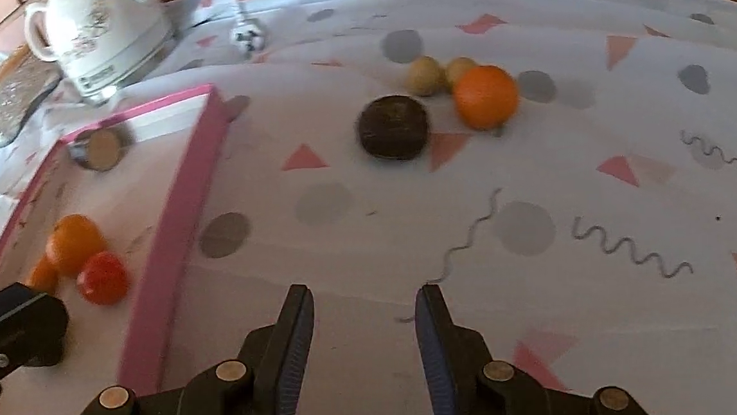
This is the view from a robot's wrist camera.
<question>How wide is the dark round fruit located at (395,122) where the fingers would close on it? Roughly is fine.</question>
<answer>roughly 4 cm</answer>
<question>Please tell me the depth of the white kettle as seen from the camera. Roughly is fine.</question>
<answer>roughly 34 cm</answer>
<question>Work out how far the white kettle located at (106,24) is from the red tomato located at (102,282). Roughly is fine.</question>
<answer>roughly 31 cm</answer>
